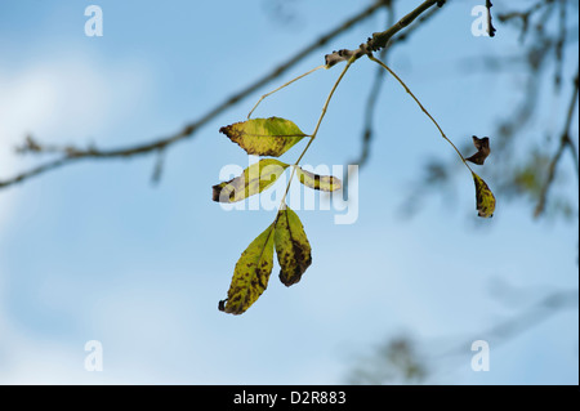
<question>the leaf stem at (316, 129), width
Give it in centimetres. Format: JSON</question>
<answer>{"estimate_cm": 0.2}</answer>
<question>For a 1 cm opening, is the ash leaf at (264, 135) narrow enough? Format: JSON</question>
<answer>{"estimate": false}</answer>
<question>Measure the width of the yellow-green leaflet at (250, 273) from the image. Give it in centimetres. Format: JSON</question>
<answer>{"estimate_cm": 2.1}</answer>
<question>Depth of the yellow-green leaflet at (250, 273) from the viewer (centimetres)? Format: JSON</question>
<answer>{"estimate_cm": 54.0}</answer>
<question>Real size comparison: the yellow-green leaflet at (250, 273) versus the leaf stem at (316, 129). Which is bigger? Format: JSON</question>
<answer>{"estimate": "leaf stem"}</answer>
<question>distance the leaf stem at (316, 129) and the ash leaf at (264, 135)
Give it in centimetres. Format: JSON</question>
<answer>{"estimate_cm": 3.4}</answer>
<question>Depth reading at the ash leaf at (264, 135) (centimetres)? Format: JSON</question>
<answer>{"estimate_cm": 54.9}</answer>
